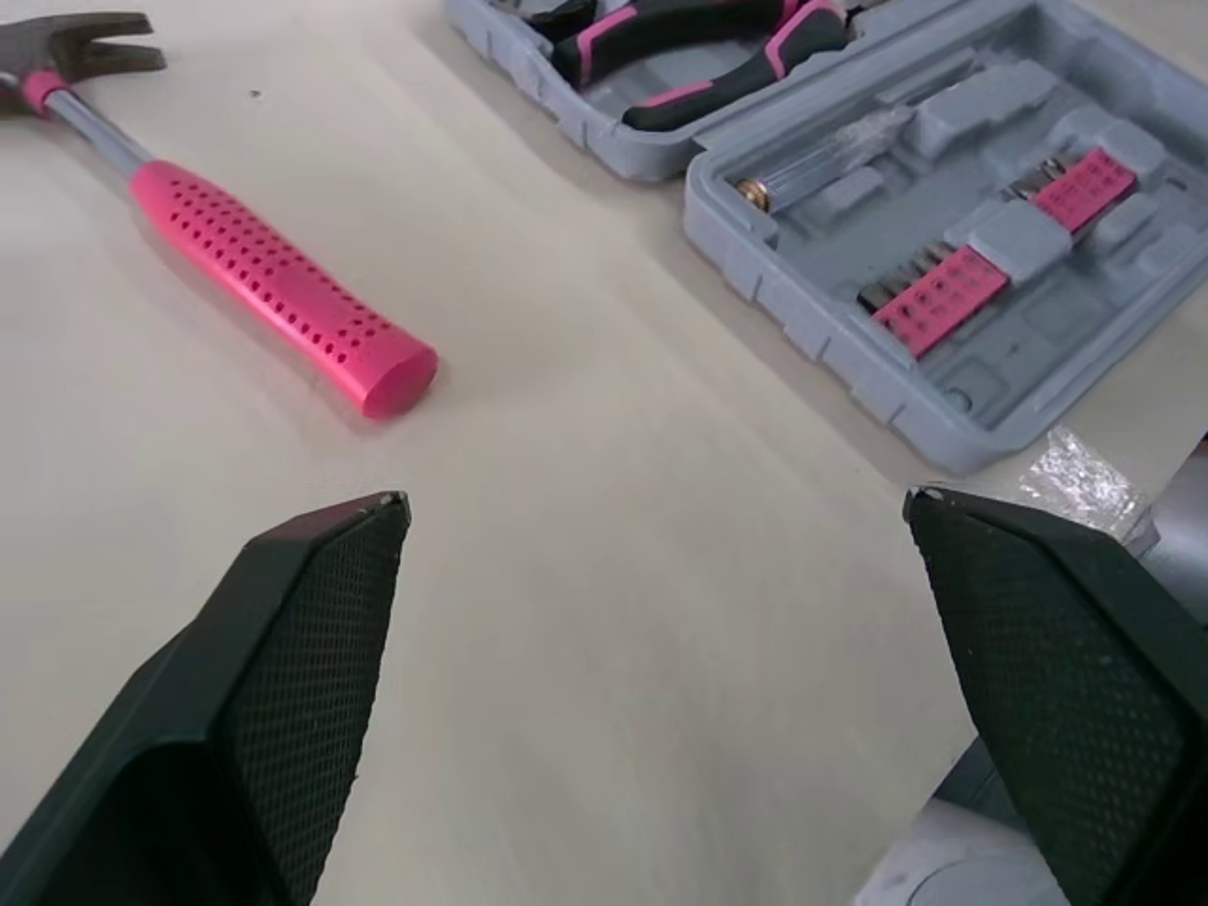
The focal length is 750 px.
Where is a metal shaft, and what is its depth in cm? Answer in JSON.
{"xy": [119, 150], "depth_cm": 21.8}
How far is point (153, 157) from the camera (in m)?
0.221
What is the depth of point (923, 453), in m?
0.191
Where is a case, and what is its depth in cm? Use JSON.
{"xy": [995, 89], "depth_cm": 25.2}
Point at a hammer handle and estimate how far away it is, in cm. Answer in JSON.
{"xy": [370, 357], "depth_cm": 18.1}
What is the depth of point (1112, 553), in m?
0.070
